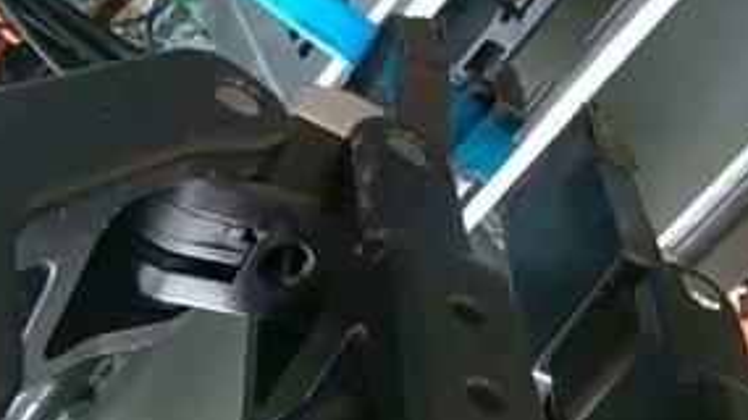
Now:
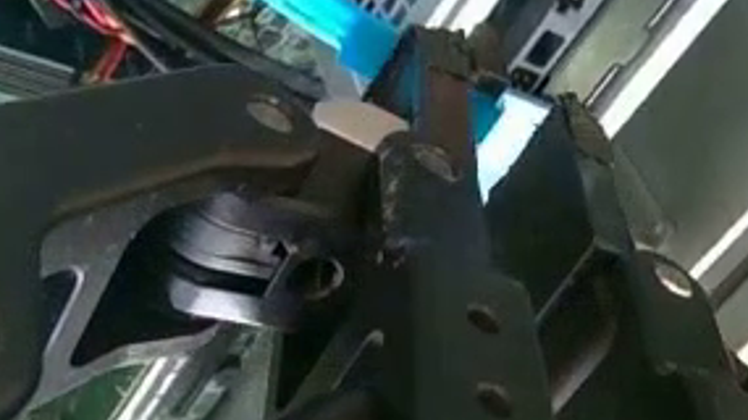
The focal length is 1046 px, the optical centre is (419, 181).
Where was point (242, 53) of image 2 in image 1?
[139, 57]
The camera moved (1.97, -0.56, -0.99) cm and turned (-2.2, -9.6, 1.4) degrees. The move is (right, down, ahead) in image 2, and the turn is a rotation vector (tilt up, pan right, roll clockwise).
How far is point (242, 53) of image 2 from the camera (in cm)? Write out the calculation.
Match in image 1: (139, 57)
Lens distortion: small
With the camera's turn undone = (139, 57) rotated by (2.2, 9.6, -1.4) degrees = (316, 25)
Shift in x = 316 − 242 = 74 px
Pixels from centre = 316 − 419 = -103 px
Depth = (focal length × move right − pixels from centre × move ahead) ÷ shift = (1046 × 1.97 − (-103) × (-0.99)) ÷ 74 = (2060.62 − 101.97) ÷ 74 = 1958.65 ÷ 74 = 26.5 cm
